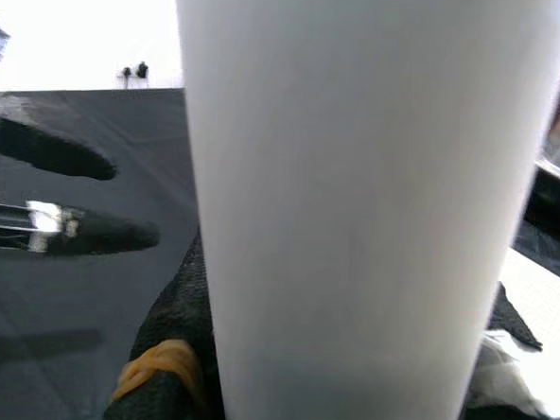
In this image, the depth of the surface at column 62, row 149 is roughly 230 mm.
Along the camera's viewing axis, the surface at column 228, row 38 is 43 mm out.
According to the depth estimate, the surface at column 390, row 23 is 38 mm from the camera.
